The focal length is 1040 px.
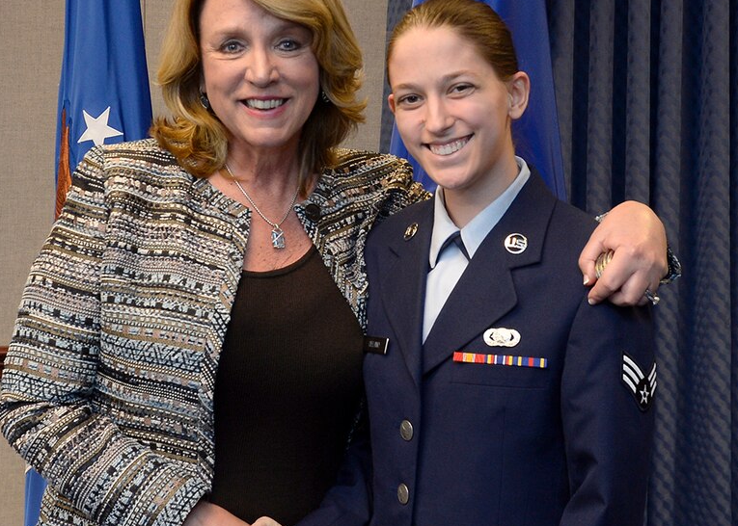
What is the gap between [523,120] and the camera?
2.24 metres

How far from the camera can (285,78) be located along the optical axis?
1.65 meters

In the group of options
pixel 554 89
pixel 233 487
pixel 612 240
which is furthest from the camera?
pixel 554 89

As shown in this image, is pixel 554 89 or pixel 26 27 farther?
pixel 26 27

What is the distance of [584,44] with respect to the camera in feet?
9.25

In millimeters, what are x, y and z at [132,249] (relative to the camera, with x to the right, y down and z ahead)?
(-360, -20, 1574)

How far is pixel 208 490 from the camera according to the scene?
150cm

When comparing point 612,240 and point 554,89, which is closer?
point 612,240

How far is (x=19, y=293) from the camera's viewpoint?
291 cm

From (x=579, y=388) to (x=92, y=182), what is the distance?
0.82 metres

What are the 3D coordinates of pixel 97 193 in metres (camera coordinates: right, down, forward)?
(-0.42, -0.11, 1.61)

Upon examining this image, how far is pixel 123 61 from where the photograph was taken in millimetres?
2414

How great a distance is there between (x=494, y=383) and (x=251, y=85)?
2.04ft

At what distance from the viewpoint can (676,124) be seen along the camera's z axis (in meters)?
2.79

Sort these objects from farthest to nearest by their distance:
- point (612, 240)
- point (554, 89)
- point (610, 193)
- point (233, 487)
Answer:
point (610, 193) > point (554, 89) > point (233, 487) > point (612, 240)

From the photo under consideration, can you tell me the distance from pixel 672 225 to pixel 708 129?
11.1 inches

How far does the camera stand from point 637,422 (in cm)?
129

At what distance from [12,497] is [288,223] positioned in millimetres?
1641

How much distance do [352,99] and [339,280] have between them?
35cm

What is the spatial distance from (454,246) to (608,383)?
1.07ft

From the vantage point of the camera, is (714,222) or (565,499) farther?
(714,222)

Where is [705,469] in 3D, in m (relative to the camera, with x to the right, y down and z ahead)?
(0.91, 0.56, 2.85)

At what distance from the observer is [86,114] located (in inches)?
94.8
